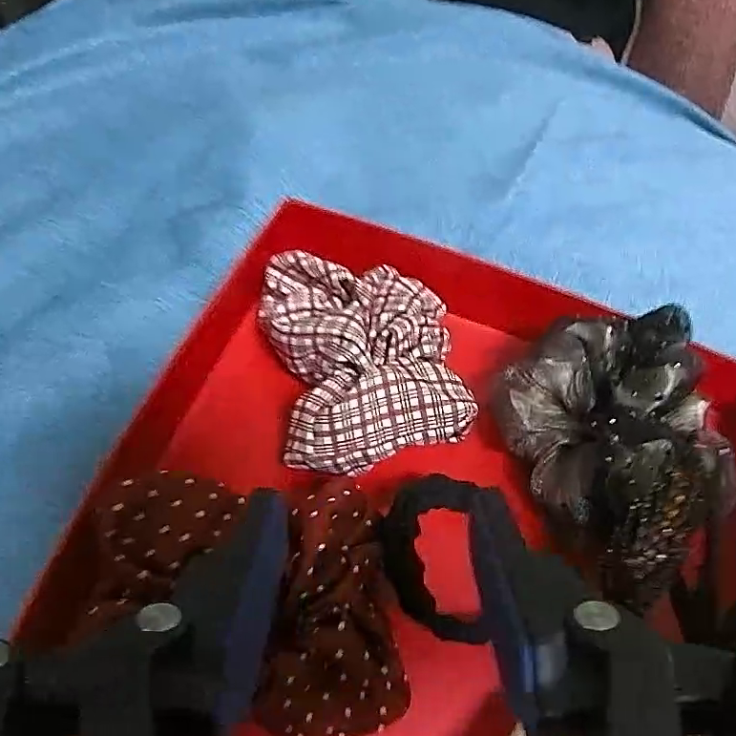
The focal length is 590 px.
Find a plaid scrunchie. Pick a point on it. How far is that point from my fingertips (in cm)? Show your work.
Where the fingertips would meet: pixel (378, 505), depth ≈ 13.1 cm
Plaid scrunchie: pixel (364, 373), depth ≈ 19.2 cm
Forward = object depth - fingertip depth = 19.2 - 13.1 = 6.1 cm
Right of the fingertips ≈ -0.5 cm
Down from the fingertips ≈ -2.8 cm
Total distance = √(forward² + right² + down²) = √(6.1² + (-0.5)² + (-2.8)²) = 6.7 cm
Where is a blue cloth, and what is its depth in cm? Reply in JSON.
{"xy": [1, 287], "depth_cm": 23.0}
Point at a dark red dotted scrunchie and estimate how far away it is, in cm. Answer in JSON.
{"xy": [335, 631], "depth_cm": 13.9}
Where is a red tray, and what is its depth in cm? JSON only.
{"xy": [154, 440], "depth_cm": 18.1}
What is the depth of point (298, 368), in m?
0.210
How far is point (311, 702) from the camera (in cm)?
13.1
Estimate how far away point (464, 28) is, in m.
0.451
